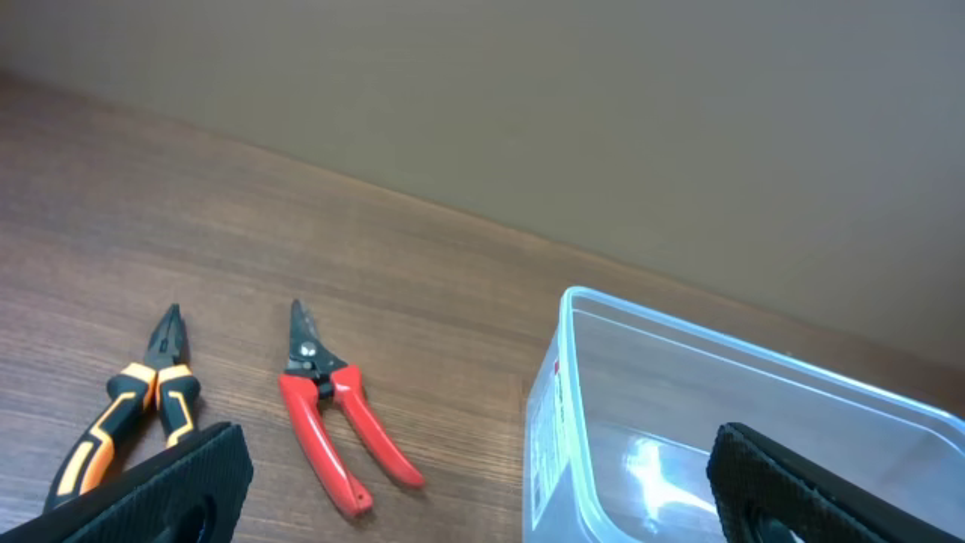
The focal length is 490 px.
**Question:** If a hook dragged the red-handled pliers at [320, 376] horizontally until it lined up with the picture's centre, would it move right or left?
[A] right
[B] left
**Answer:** [A] right

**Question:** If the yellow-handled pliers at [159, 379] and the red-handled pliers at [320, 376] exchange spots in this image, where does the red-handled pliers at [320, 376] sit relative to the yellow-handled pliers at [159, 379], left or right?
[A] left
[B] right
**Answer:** [A] left

